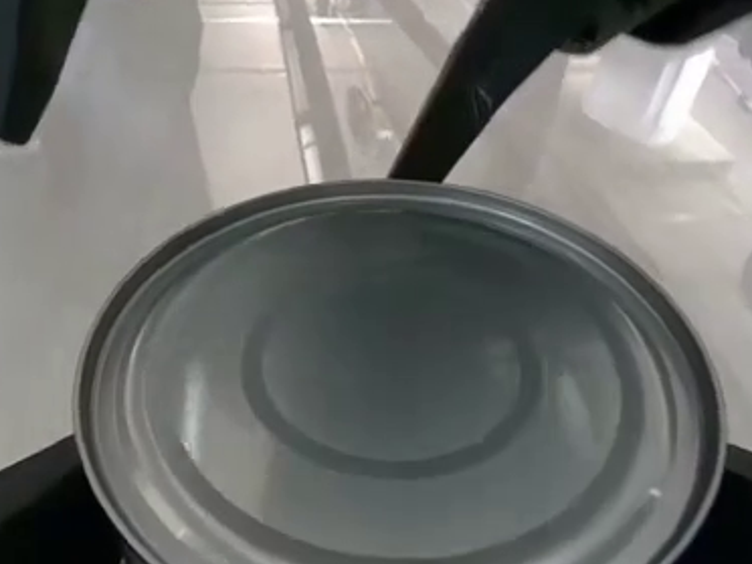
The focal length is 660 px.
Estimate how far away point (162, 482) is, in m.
0.08
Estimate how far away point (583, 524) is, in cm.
7.5
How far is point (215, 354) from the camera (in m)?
0.09
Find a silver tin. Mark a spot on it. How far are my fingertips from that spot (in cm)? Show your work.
Where the fingertips would meet: pixel (388, 442), depth ≈ 11.0 cm
Silver tin: pixel (401, 413), depth ≈ 8.6 cm
Forward = object depth - fingertip depth = 8.6 - 11.0 = -2.4 cm
Right of the fingertips ≈ 0.0 cm
Down from the fingertips ≈ -0.8 cm
Straight-line distance = sqrt(forward^2 + right^2 + down^2) = sqrt((-2.4)^2 + 0.0^2 + (-0.8)^2) = 2.5 cm
